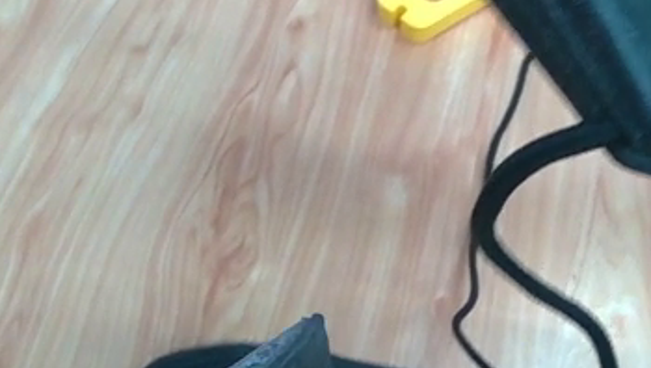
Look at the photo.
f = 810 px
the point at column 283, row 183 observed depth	42 centimetres.
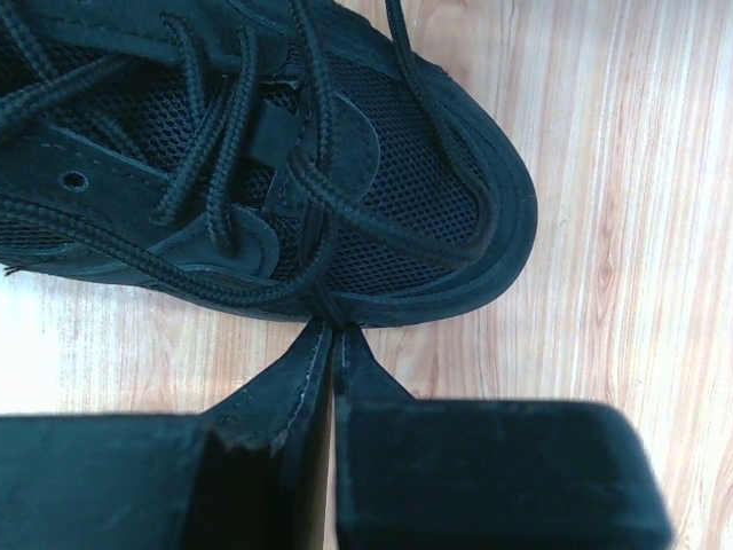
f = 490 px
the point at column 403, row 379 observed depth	20 centimetres.
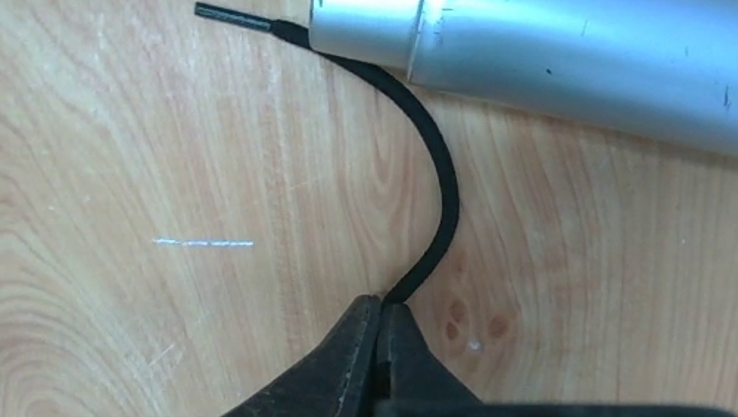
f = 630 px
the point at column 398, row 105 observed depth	14 centimetres.
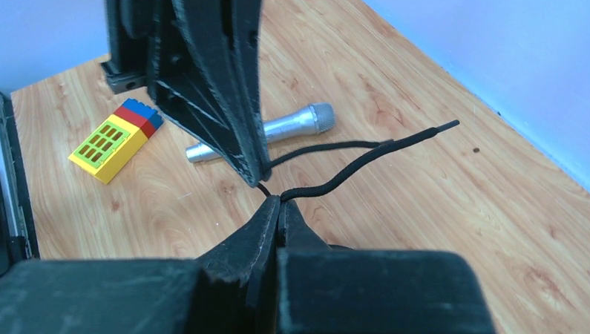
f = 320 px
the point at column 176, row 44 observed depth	16 centimetres.
